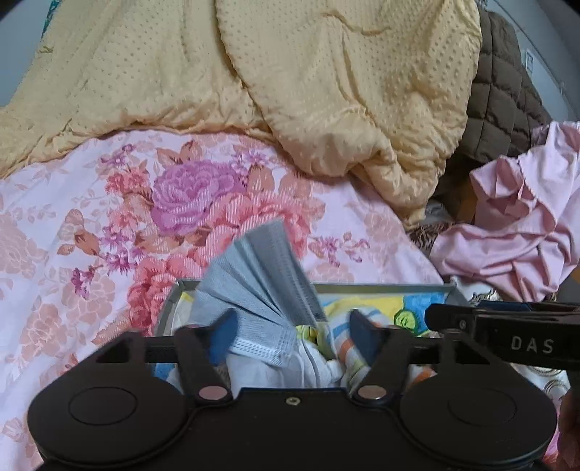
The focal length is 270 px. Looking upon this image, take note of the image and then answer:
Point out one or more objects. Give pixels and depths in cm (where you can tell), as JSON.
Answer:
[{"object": "metal tray", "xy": [384, 288], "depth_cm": 32.1}, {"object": "grey face mask", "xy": [254, 286]}]

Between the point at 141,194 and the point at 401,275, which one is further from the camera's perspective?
the point at 401,275

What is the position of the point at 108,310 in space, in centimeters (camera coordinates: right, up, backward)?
(-18.7, -6.0, -22.3)

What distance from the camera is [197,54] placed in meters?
0.419

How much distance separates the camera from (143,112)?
348 mm

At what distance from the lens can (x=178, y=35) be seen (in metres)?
0.411

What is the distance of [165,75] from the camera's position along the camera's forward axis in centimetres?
38.1

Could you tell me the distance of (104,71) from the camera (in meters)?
0.340

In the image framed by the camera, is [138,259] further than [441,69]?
No

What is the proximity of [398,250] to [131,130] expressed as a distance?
0.474 meters

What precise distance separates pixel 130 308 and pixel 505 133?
0.729 meters

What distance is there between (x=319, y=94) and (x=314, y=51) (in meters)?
0.158

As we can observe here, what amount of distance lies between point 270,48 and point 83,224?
0.515 metres

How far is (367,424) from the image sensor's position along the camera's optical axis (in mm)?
48

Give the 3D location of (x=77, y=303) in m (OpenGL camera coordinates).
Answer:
(-0.215, -0.052, -0.202)

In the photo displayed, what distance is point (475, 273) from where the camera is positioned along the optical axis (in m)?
0.349

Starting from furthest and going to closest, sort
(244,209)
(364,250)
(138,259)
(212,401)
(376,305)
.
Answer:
(364,250) → (244,209) → (376,305) → (138,259) → (212,401)

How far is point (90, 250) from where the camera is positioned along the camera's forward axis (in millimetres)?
243
